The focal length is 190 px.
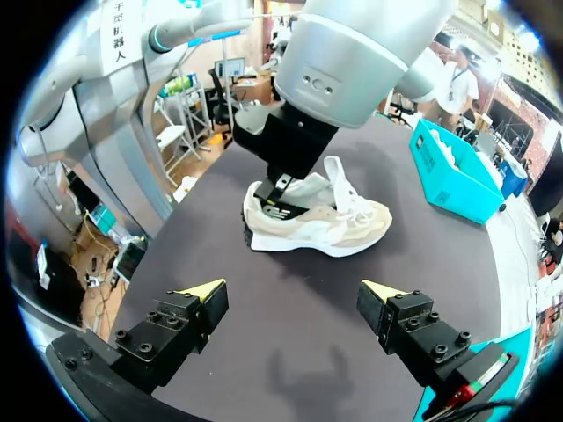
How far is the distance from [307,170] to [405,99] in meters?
3.155

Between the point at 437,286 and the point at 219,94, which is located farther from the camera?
the point at 219,94

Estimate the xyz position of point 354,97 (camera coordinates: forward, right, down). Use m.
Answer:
(0.106, 0.043, -0.084)

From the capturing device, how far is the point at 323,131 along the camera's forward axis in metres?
0.157

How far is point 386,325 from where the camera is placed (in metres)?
0.068

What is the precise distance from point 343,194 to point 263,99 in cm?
285.7

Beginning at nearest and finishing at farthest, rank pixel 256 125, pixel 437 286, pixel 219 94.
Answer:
pixel 256 125 → pixel 437 286 → pixel 219 94

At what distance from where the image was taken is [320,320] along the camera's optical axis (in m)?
0.271

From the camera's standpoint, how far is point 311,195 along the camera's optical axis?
0.339 meters

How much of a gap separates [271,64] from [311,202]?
4.660 metres

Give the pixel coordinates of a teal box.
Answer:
[454, 171]

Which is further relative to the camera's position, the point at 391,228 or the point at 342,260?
the point at 391,228

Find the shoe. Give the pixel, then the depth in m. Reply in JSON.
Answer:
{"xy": [317, 221], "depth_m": 0.278}

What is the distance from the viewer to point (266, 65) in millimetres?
3315

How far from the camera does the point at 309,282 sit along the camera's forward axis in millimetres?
311

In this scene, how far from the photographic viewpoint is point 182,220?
0.376 m

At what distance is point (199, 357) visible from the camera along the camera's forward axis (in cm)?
21.2

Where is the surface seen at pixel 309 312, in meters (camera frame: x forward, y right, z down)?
(0.278, 0.026, 0.160)

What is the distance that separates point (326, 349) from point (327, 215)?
8.61 inches
